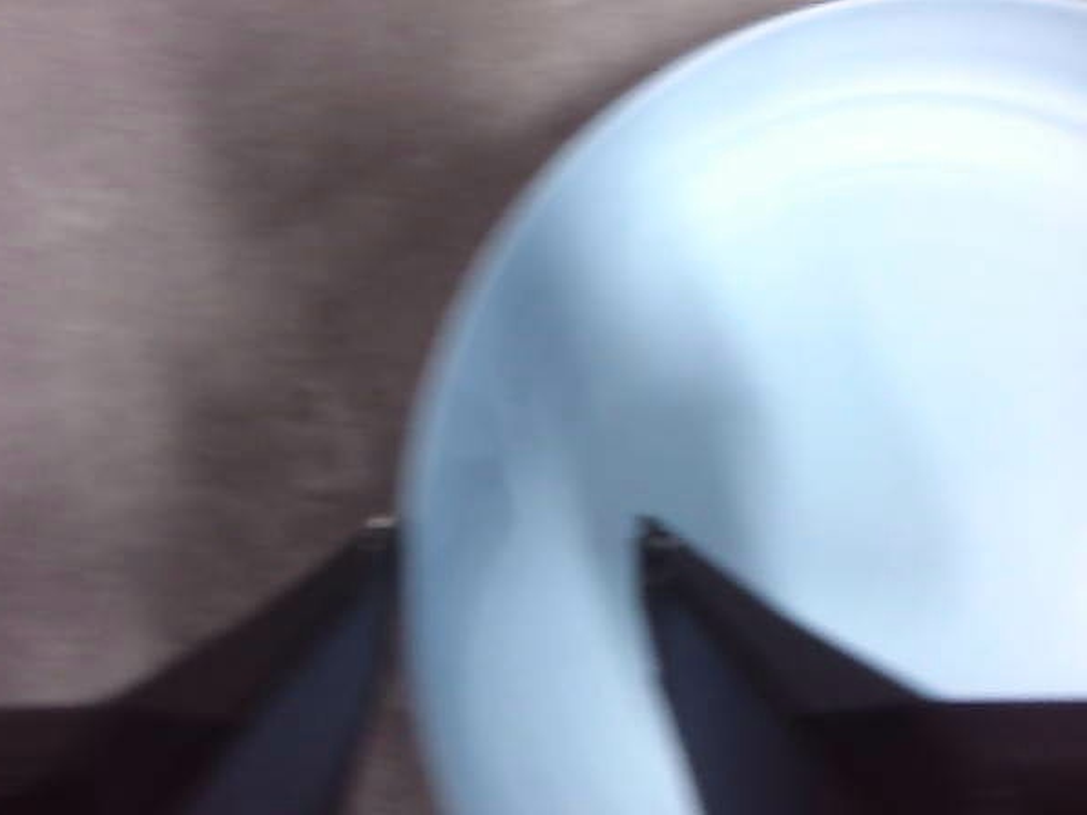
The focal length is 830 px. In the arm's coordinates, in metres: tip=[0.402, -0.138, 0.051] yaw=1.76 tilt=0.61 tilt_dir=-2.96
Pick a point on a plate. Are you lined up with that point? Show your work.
Plate: at (777, 318)
Where the gripper would land if lowered vertically: (521, 582)
Gap right in the picture ~ 0.055 m
Gap up in the picture ~ 0.056 m
Picture right, in the arm's axes = (cos(yaw), sin(yaw)) = (cos(1.76), sin(1.76)) = (-0.188, 0.982)
Picture up, in the arm's axes = (-sin(yaw), cos(yaw)) = (-0.982, -0.188)
Move = gap right * picture right + gap up * picture up = 0.055 * (-0.188, 0.982) + 0.056 * (-0.982, -0.188) = (-0.065, 0.043) m
Target = tip + move = (0.402, -0.138) + (-0.065, 0.043) = (0.337, -0.095) m
Length of the move = sqrt((-0.065)**2 + 0.043**2) = 0.078 m
Lined up (within 0.02 m)? 0.078 >= 0.02, so no
